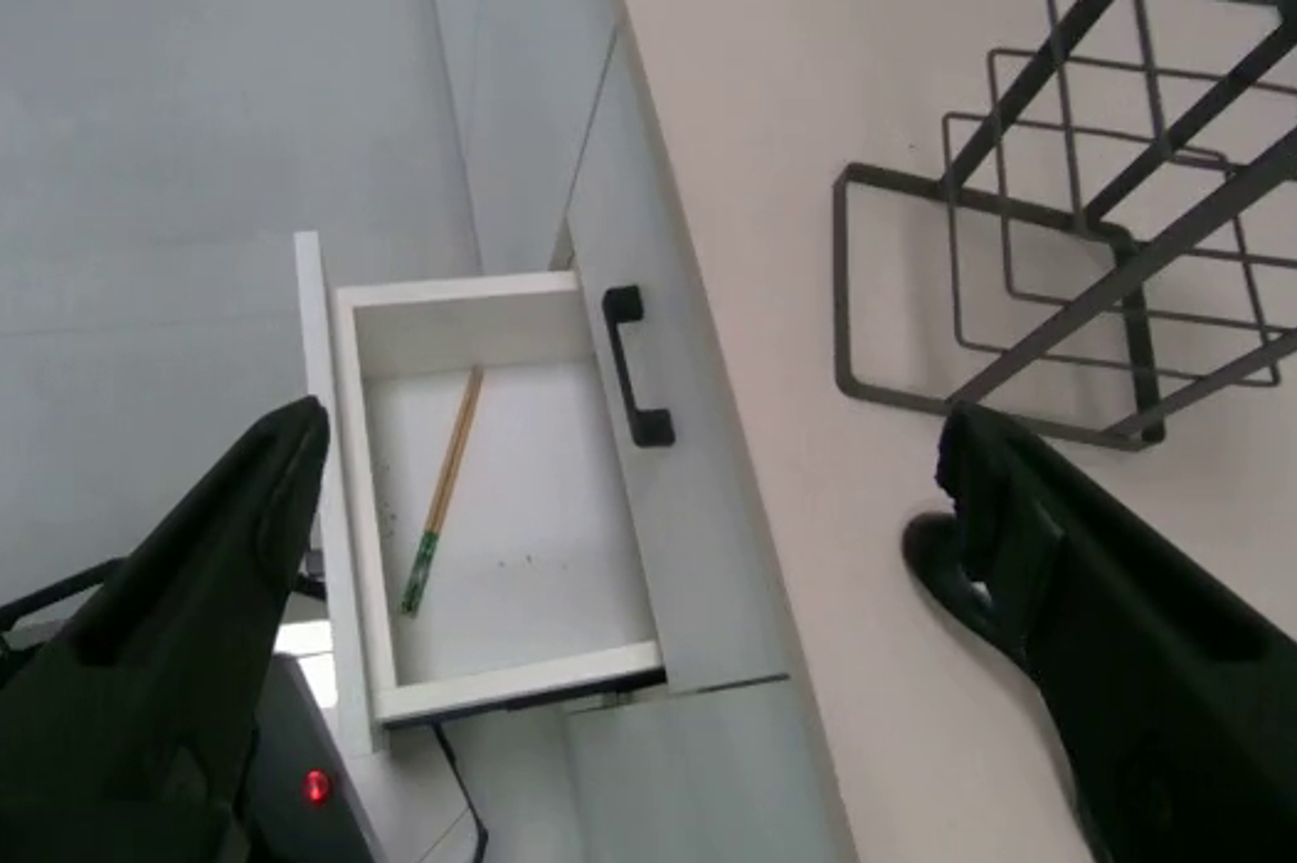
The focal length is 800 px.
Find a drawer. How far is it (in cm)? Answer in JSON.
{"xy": [711, 563], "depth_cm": 43.0}
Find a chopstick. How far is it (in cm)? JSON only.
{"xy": [474, 380], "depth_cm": 75.8}
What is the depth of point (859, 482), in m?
0.333
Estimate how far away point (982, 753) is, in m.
0.303
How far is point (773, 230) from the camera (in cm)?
36.9
